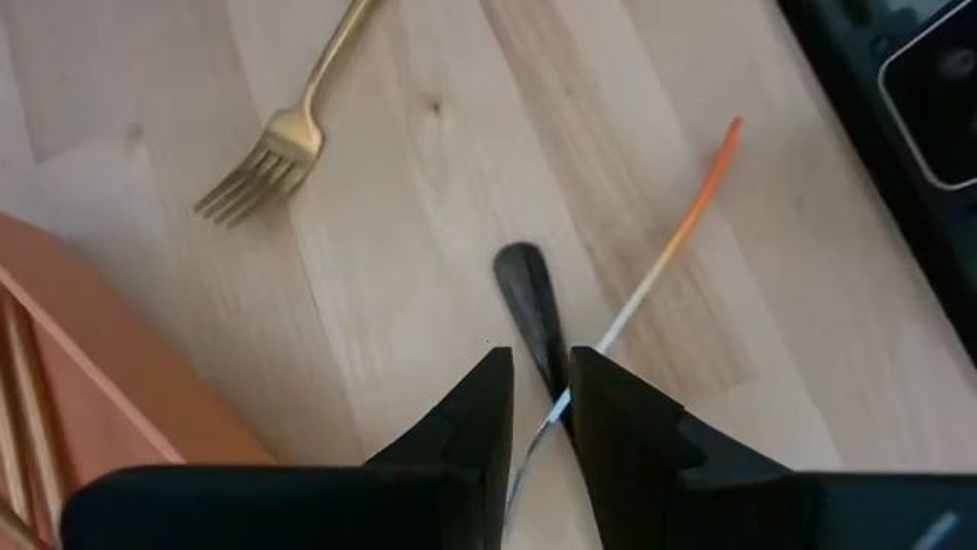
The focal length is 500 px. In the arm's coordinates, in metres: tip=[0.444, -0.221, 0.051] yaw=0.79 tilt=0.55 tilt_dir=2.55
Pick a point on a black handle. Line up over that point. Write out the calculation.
Black handle: at (525, 298)
Spot straight below the gripper: (543, 369)
Gap right in the picture ≈ -0.006 m
Gap up in the picture ≈ 0.024 m
Picture right, in the arm's axes = (cos(yaw), sin(yaw)) = (cos(0.79), sin(0.79)) = (0.704, 0.710)
Picture up, in the arm's axes = (-sin(yaw), cos(yaw)) = (-0.710, 0.704)
Move = gap right × picture right + gap up × picture up = -0.006 × (0.704, 0.710) + 0.024 × (-0.710, 0.704) = (-0.021, 0.013) m
Target = tip + move = (0.444, -0.221) + (-0.021, 0.013) = (0.423, -0.208) m
Distance to move = √((-0.021)² + 0.013²) = 0.025 m
Lined up to begin with (within 0.02 m)? 0.025 ≥ 0.02, so no
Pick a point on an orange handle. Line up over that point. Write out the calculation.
Orange handle: at (670, 243)
Spot straight below the gripper: (543, 369)
Gap right in the picture ≈ 0.043 m
Gap up in the picture ≈ 0.041 m
Picture right, in the arm's axes = (cos(yaw), sin(yaw)) = (cos(0.79), sin(0.79)) = (0.704, 0.710)
Picture up, in the arm's axes = (-sin(yaw), cos(yaw)) = (-0.710, 0.704)
Move = gap right × picture right + gap up × picture up = 0.043 × (0.704, 0.710) + 0.041 × (-0.710, 0.704) = (0.001, 0.059) m
Target = tip + move = (0.444, -0.221) + (0.001, 0.059) = (0.445, -0.162) m
Distance to move = √(0.001² + 0.059²) = 0.059 m
Lined up to begin with (within 0.02 m)? 0.059 ≥ 0.02, so no
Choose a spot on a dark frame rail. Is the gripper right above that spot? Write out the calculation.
Dark frame rail: at (864, 113)
Spot straight below the gripper: (543, 369)
Gap right in the picture ≈ 0.105 m
Gap up in the picture ≈ 0.082 m
Picture right, in the arm's axes = (cos(yaw), sin(yaw)) = (cos(0.79), sin(0.79)) = (0.704, 0.710)
Picture up, in the arm's axes = (-sin(yaw), cos(yaw)) = (-0.710, 0.704)
Move = gap right × picture right + gap up × picture up = 0.105 × (0.704, 0.710) + 0.082 × (-0.710, 0.704) = (0.016, 0.132) m
Target = tip + move = (0.444, -0.221) + (0.016, 0.132) = (0.460, -0.089) m
Distance to move = √(0.016² + 0.132²) = 0.133 m
Lined up (within 0.02 m)? 0.133 ≥ 0.02, so no
